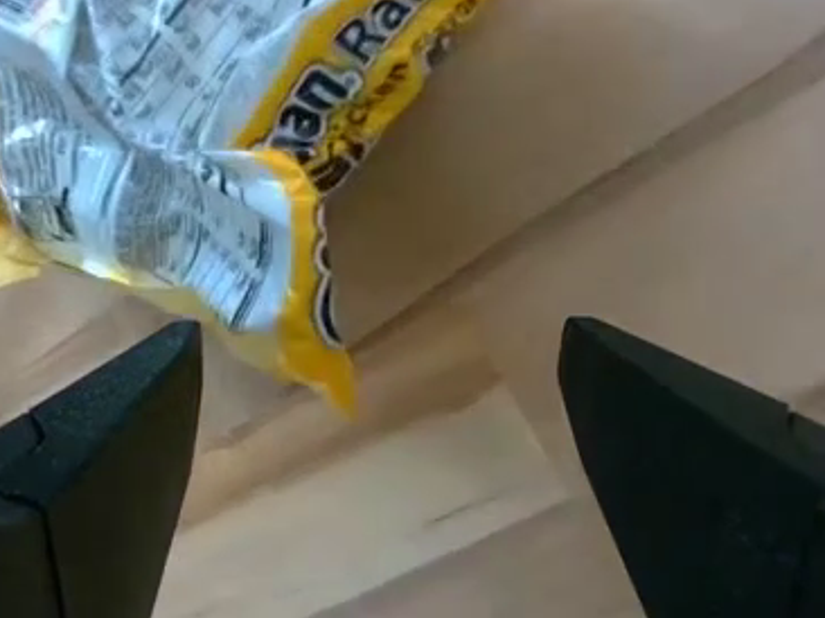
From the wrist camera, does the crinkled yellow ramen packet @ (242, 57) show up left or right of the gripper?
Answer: Left.
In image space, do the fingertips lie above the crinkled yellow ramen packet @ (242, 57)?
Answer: No.
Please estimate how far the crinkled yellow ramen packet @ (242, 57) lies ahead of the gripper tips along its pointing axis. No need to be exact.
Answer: 0.02 metres.
